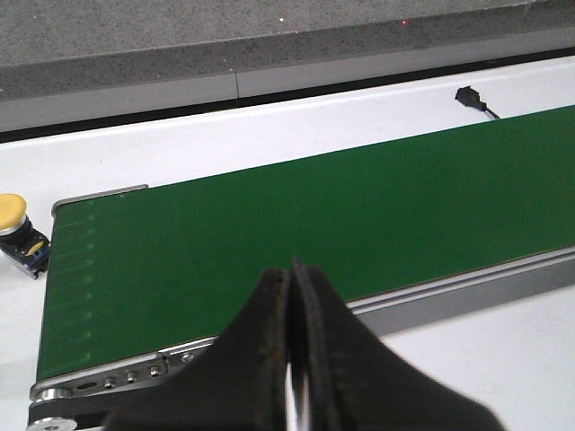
Prompt: What is the depth value of the surface at x=58, y=60?
A) 467 mm
B) 662 mm
C) 330 mm
D) 937 mm
Response: A)

Prompt: Identify whichever of the surface at x=180, y=81 and the surface at x=529, y=319 lies farther from the camera.
A) the surface at x=529, y=319
B) the surface at x=180, y=81
Response: B)

Prompt: How far is the surface at x=368, y=124 from where the picture was taken?
A) 537 mm
B) 313 mm
C) 923 mm
D) 1585 mm
Response: A)

Prompt: Calculate the distance from the surface at x=539, y=193 to the surface at x=212, y=268.
A) 138 mm
B) 70 mm
C) 273 mm
D) 35 mm
Response: C)

Prompt: Depth check: is the surface at x=377, y=300 in front of the surface at x=539, y=193 from the camera's point of view?
A) No
B) Yes
Response: B)

Prompt: Where along the depth axis is the surface at x=212, y=268, counting from the camera?
A) 326 mm
B) 174 mm
C) 610 mm
Response: A)

